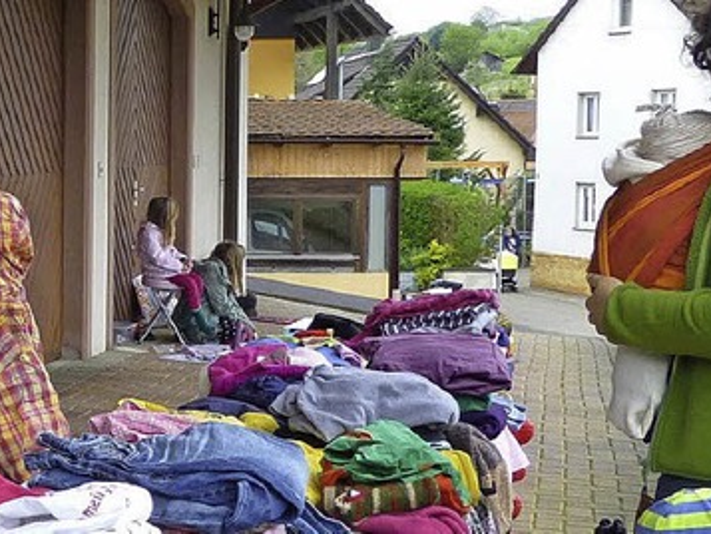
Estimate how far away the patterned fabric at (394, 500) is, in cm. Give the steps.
Endpoints: (321, 501), (467, 506)
Physical span ≈ 31.3 cm
Span in pixels = √((467 − 321)² + (506 − 501)²) = 146 px
Focal length ≈ 1560 px
Distance from the camera = focal length × physical span ÷ span in pixels = 1560 × 31.3 ÷ 146 = 334.4 cm
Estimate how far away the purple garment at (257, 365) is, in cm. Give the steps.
Endpoints: (208, 393), (309, 367)
Physical span ≈ 29.2 cm
Span in pixels = √((309 − 208)² + (393 − 367)²) = 104 px
Distance from the camera = focal length × physical span ÷ span in pixels = 1560 × 29.2 ÷ 104 = 438.0 cm
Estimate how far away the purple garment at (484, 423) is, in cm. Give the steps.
Endpoints: (459, 420), (506, 420)
Physical span ≈ 13.1 cm
Span in pixels = 506 − 459 = 47 px
Distance from the camera = focal length × physical span ÷ span in pixels = 1560 × 13.1 ÷ 47 = 434.8 cm
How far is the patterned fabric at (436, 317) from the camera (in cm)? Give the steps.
Endpoints: (380, 323), (495, 316)
Physical span ≈ 38.4 cm
Span in pixels = √((495 − 380)² + (323 − 316)²) = 115 px
Distance from the camera = focal length × physical span ÷ span in pixels = 1560 × 38.4 ÷ 115 = 520.9 cm
